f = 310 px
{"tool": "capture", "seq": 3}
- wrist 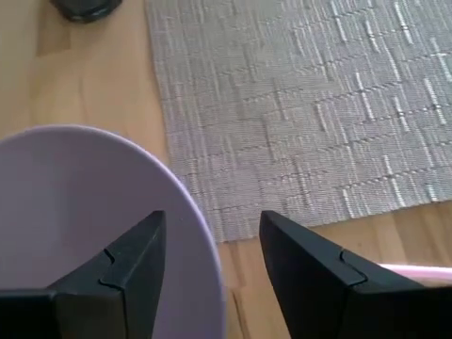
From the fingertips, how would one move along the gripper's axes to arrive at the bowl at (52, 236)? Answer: To get to the bowl at (52, 236): 0.090 m left, 0.044 m down and 0.058 m forward.
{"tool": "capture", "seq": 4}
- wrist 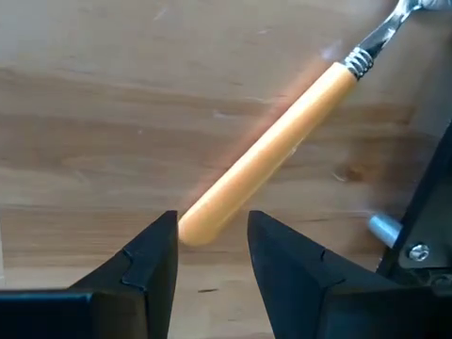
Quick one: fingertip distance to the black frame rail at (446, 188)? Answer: About 0.115 m straight-line.
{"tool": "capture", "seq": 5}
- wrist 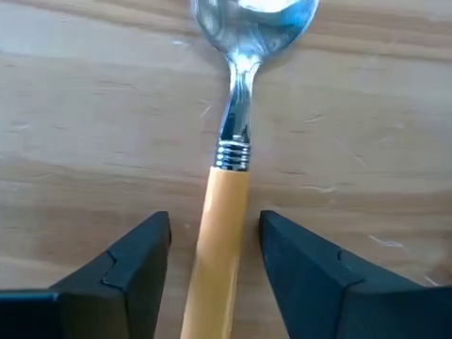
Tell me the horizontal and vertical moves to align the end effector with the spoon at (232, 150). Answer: The offset is 0.005 m right and 0.026 m up.
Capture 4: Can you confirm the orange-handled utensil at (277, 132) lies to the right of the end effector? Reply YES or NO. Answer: YES
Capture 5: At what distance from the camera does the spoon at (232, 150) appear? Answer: Depth: 0.103 m.
